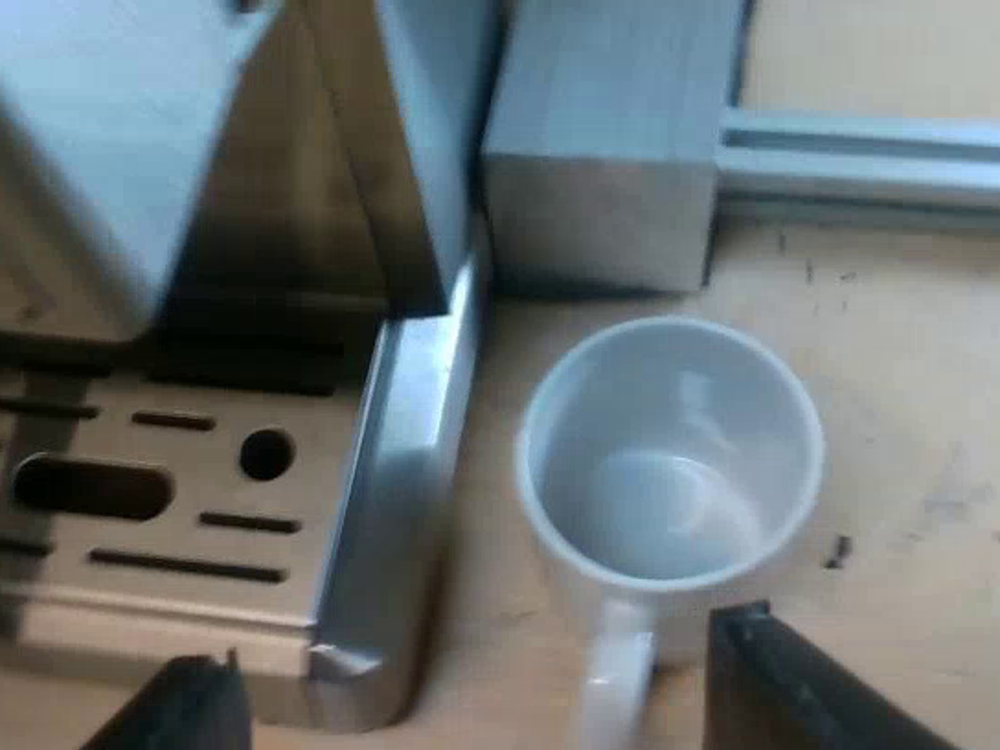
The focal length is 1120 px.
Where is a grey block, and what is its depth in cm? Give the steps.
Location: (607, 138)
Endpoints: (487, 126), (718, 157)
Apparent size = sqrt((718 - 487)^2 + (157 - 126)^2) = 233 px
Physical size: about 7.7 cm
Depth = focal length * physical size / apparent size = 1120 * 7.7 / 233 = 37.0 cm
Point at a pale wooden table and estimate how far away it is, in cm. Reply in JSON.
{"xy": [929, 460], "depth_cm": 39.5}
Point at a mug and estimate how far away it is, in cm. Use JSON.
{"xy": [668, 469], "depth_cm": 39.5}
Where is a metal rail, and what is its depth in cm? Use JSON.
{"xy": [874, 162], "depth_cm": 41.1}
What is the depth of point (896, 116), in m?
0.453
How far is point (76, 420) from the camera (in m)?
0.383
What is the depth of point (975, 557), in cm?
38.0
